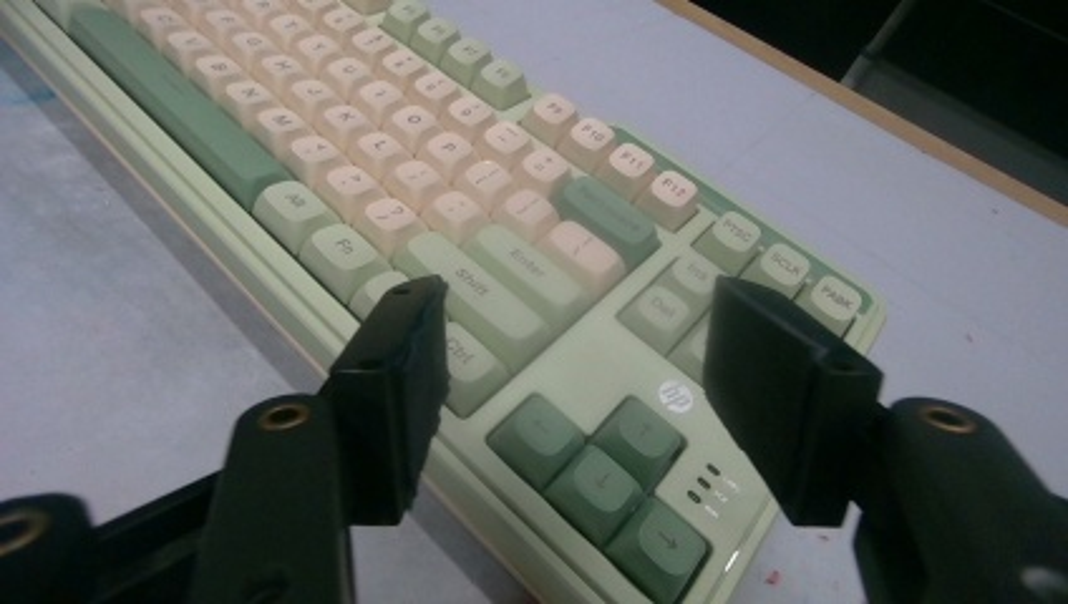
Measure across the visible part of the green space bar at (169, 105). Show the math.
True size ≈ 1.6 cm
Opposite edges: (157, 119), (190, 84)
Size in the image = √((190 - 157)² + (119 - 84)²) = 48 px
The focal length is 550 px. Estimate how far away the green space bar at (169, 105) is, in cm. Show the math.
Depth = focal length × true size / size in the image = 550 × 1.6 / 48 = 18.3 cm
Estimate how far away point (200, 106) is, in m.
0.182
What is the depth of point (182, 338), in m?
0.158
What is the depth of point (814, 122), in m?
0.347
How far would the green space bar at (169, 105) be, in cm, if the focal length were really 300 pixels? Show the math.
Depth = focal length × true size / size in the image = 300 × 1.6 / 48 = 10.0 cm
